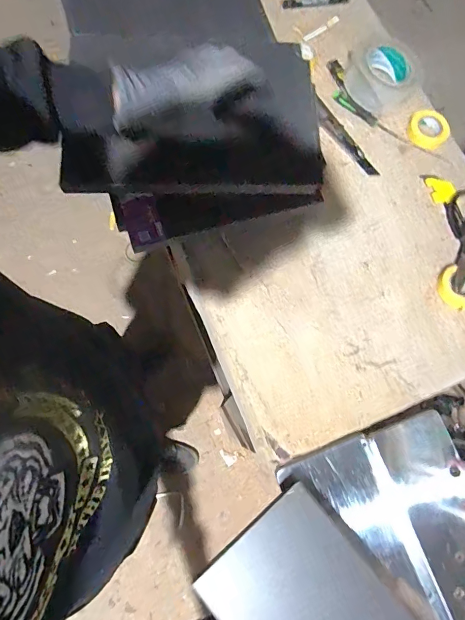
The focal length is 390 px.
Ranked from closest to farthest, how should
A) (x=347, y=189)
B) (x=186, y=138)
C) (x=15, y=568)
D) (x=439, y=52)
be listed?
(x=15, y=568) → (x=186, y=138) → (x=347, y=189) → (x=439, y=52)

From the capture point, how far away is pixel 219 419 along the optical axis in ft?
4.781

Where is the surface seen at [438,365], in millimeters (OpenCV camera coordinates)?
(293, 79, 553)

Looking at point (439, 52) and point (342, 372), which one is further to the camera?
point (439, 52)

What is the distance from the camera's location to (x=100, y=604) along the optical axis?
1.325 m

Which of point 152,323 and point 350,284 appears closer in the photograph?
point 350,284

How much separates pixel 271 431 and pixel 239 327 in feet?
0.495

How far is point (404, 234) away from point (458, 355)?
20.0 centimetres

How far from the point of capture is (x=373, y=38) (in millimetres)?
707

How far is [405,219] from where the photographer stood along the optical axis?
62.1cm

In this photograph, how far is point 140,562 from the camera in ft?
4.484

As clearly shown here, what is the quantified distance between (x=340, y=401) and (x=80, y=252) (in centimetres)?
136.5

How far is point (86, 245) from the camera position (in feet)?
5.300

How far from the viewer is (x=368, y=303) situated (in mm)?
580

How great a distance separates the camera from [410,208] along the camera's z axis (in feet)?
2.061

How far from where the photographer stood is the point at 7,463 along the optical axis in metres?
0.233

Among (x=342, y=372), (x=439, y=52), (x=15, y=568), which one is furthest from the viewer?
(x=439, y=52)

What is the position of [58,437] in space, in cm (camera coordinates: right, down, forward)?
(-12.8, 9.4, 29.0)

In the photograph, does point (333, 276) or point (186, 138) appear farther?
point (333, 276)

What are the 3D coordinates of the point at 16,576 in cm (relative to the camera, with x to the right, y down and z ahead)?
(-13.3, 16.4, 24.0)

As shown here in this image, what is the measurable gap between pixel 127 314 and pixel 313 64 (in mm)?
1133

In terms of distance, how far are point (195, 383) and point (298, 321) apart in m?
1.015

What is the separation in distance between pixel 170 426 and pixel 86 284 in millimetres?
652
